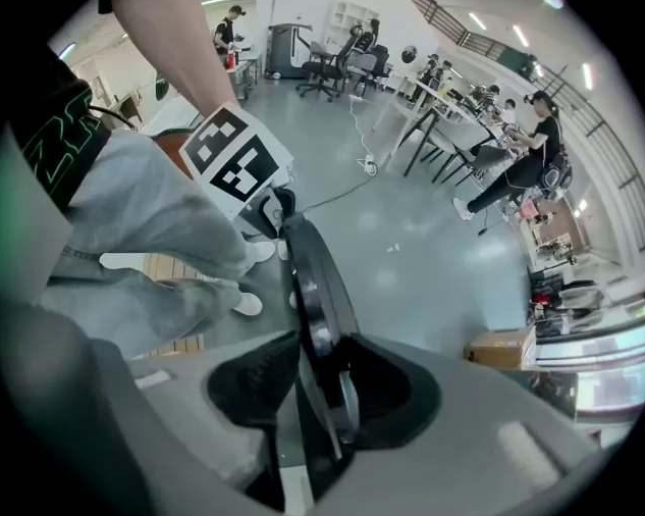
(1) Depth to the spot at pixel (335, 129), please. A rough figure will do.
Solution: Around 54 in.
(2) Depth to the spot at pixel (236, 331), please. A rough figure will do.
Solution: Around 27 in.
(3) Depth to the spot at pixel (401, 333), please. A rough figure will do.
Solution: Around 33 in.
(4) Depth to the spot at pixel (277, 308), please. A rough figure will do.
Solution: Around 30 in.
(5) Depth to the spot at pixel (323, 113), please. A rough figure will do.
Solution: Around 57 in.
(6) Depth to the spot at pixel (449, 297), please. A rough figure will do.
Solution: Around 38 in.
